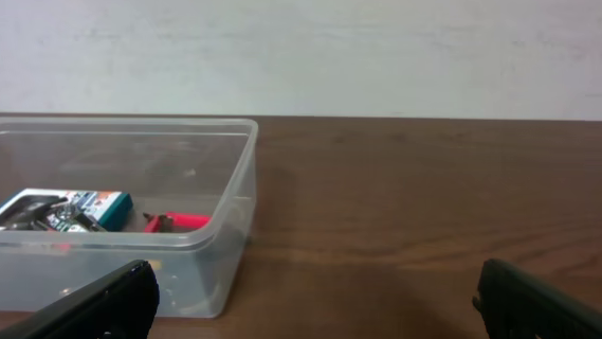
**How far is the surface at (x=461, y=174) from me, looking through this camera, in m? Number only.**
0.443

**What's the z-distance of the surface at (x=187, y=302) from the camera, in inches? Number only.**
10.4

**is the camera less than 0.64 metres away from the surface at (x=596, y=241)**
Yep

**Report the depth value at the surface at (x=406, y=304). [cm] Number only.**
28.2

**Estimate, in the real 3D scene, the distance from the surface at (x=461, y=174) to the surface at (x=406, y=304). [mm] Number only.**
228

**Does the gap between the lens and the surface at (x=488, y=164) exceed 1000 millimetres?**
Nope

